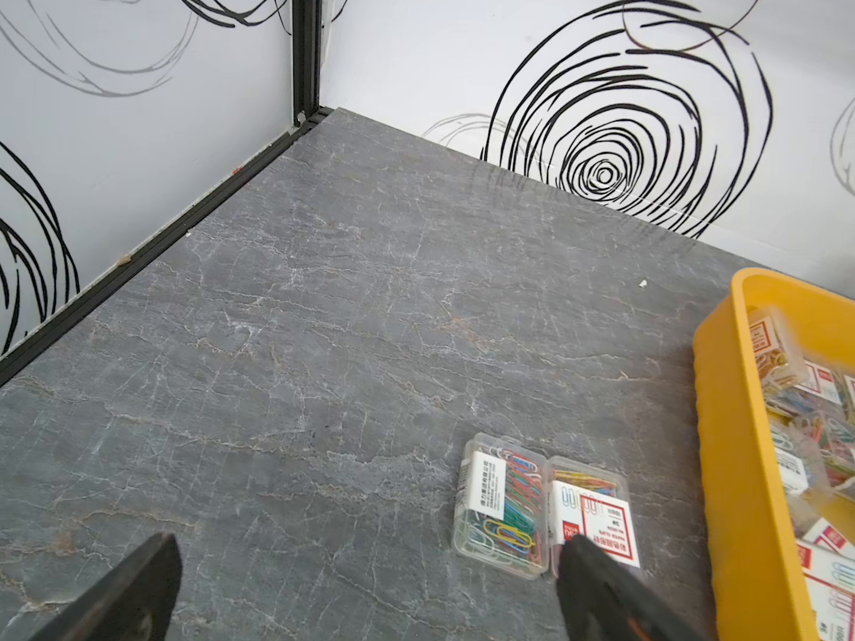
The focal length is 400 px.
How far do the fingertips need to slide left or right to match up with the shallow yellow plastic tray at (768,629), in centimetres? Return JSON. Count right as positive.

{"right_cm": 19.2}

Based on the hand-eye camera, up or down to aim at the shallow yellow plastic tray? Return JSON.

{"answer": "down"}

I need the approach-axis distance from the fingertips to the shallow yellow plastic tray. I need it in centimetres. Return JSON.

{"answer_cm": 4.5}

